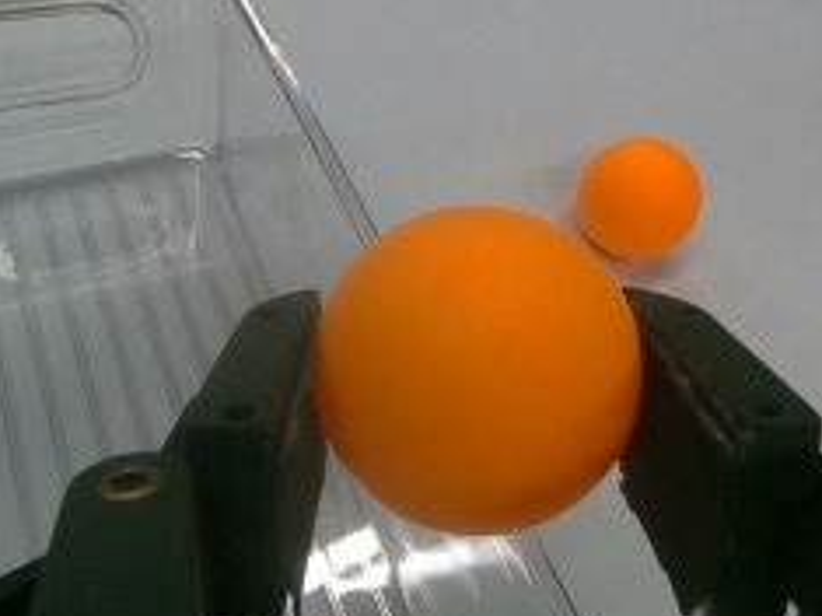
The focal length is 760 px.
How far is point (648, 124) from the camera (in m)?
0.31
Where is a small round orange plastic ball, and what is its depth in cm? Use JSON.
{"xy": [638, 194], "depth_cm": 23.7}
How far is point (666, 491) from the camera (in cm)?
7.9
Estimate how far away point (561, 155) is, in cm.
28.7
